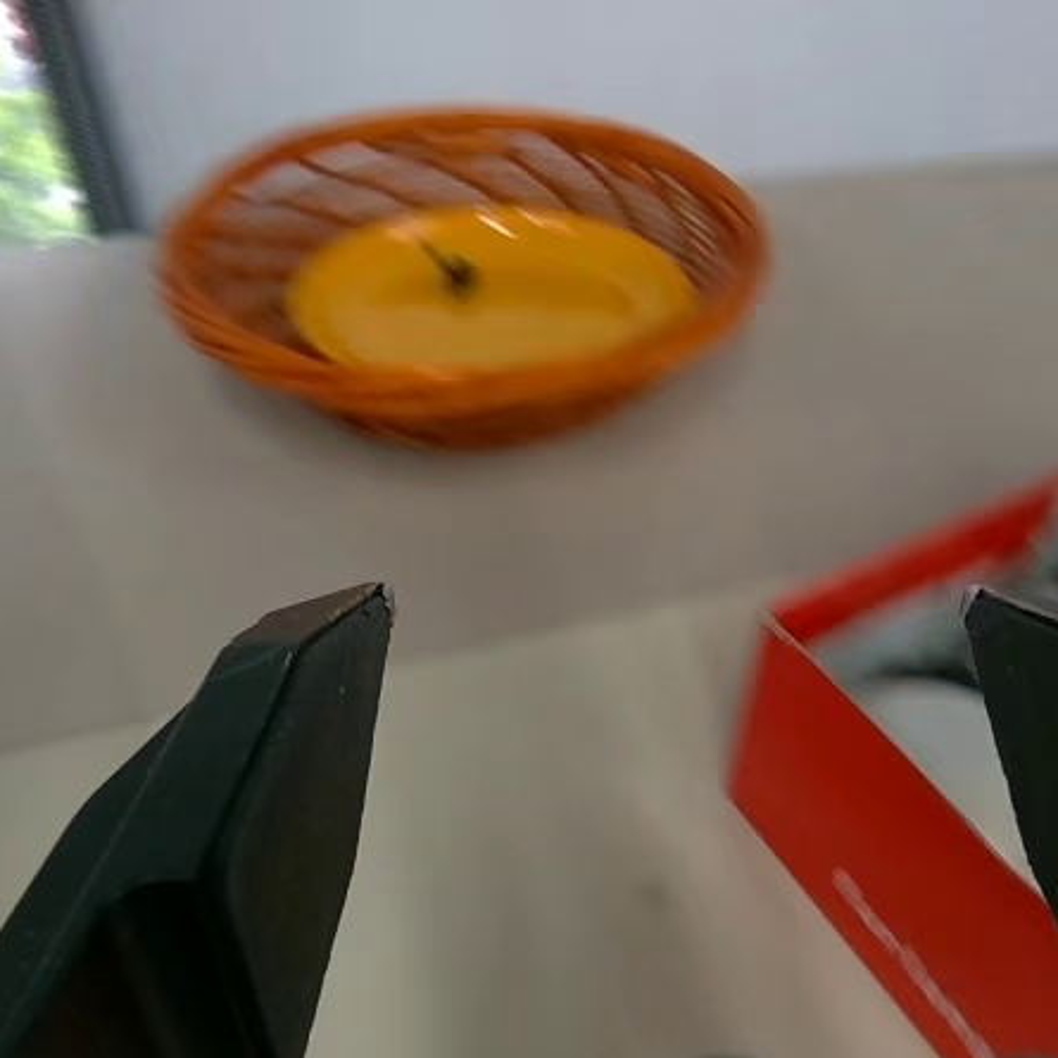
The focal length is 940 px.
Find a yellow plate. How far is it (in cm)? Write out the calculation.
Position in the image: (464, 286)
Endpoints: (291, 287), (690, 287)
Apparent span = 690 − 291 = 399 px
Physical span ≈ 19.0 cm
Distance from the camera = focal length × physical span / apparent span = 940 × 19.0 / 399 = 44.8 cm
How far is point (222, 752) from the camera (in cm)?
6.6
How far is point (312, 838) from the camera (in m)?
0.075
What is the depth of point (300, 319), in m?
0.423
